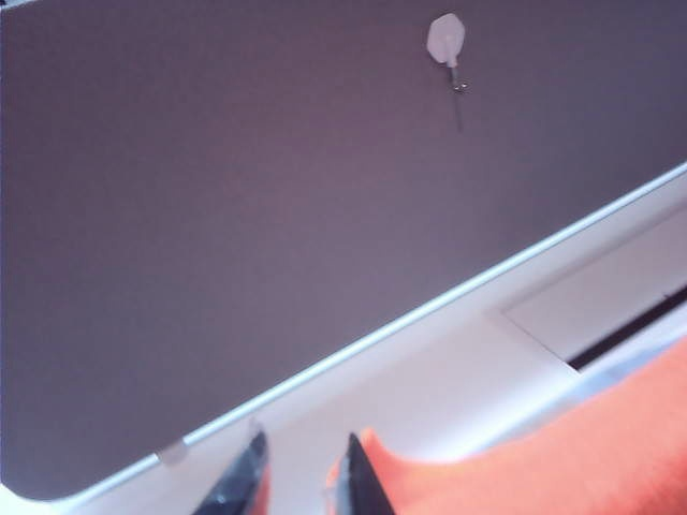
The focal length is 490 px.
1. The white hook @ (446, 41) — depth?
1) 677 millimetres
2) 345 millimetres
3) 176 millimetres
2
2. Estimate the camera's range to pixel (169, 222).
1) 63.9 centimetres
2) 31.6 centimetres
2
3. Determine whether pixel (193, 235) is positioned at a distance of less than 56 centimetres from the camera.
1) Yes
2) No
1
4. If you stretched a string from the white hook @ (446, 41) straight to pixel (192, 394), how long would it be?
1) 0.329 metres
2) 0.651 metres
1
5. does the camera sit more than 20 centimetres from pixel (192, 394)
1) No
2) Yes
2
